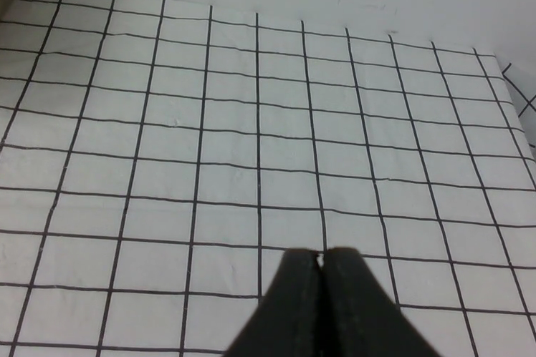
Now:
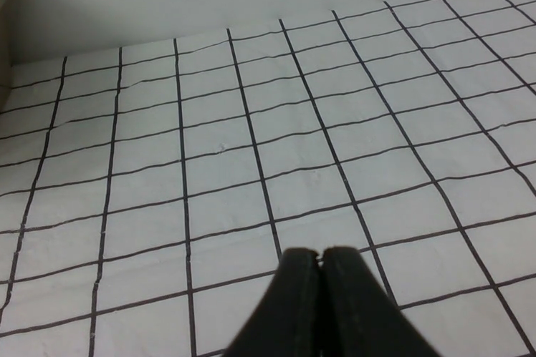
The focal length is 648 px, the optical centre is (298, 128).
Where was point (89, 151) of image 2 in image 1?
[68, 87]
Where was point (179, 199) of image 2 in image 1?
[130, 158]
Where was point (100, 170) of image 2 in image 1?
[73, 109]
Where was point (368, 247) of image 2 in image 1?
[257, 245]
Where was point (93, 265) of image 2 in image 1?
[52, 193]
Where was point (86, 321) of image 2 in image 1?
[38, 237]
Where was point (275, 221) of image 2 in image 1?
[197, 202]
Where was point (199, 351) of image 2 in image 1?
[115, 286]
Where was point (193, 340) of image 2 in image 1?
[112, 276]
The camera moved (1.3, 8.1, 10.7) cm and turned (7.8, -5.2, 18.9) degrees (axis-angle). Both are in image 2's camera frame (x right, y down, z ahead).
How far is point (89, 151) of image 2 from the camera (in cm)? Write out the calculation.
Match in image 1: (68, 87)
Lens distortion: small
With the camera's turn undone = (68, 87) rotated by (-7.8, 5.2, -18.9) degrees = (143, 240)
Shift in y = 240 - 151 = 89 px
Pixels from centre = 240 - 128 = 112 px
Depth = (focal length * move down - pixels from centre * move ahead) / shift = (648 * 8.1 - 112 * 10.7) / 89 = (5248.8 - 1198.4) / 89 = 4050.4 / 89 = 45.5 cm
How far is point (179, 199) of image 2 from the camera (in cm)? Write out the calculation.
Match in image 1: (130, 158)
Lens distortion: small
With the camera's turn undone = (130, 158) rotated by (-7.8, 5.2, -18.9) degrees = (221, 288)
Shift in y = 288 - 199 = 89 px
Pixels from centre = 288 - 128 = 160 px
Depth = (focal length * move down - pixels from centre * move ahead) / shift = (648 * 8.1 - 160 * 10.7) / 89 = (5248.8 - 1712) / 89 = 3536.8 / 89 = 39.7 cm
